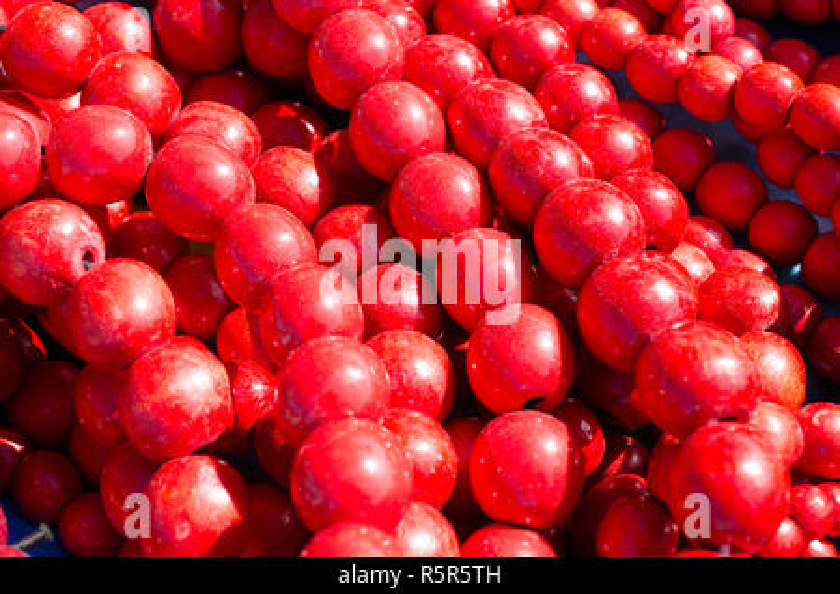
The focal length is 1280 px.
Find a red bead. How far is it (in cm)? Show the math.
Position in the image: (730, 484)
Edges: (695, 432), (768, 540)
Size in the image = √((768 − 695)² + (540 − 432)²) = 130 px
Actual size ≈ 1.8 cm
Depth = focal length × actual size / size in the image = 1280 × 1.8 / 130 = 17.7 cm
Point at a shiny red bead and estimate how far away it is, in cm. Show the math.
Position in the image: (695, 378)
Edges: (635, 385), (756, 372)
Size in the image = √((756 − 635)² + (385 − 372)²) = 122 px
Actual size ≈ 1.7 cm
Depth = focal length × actual size / size in the image = 1280 × 1.7 / 122 = 17.8 cm
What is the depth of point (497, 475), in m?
0.189
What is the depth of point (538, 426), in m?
0.192
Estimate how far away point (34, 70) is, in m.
0.217
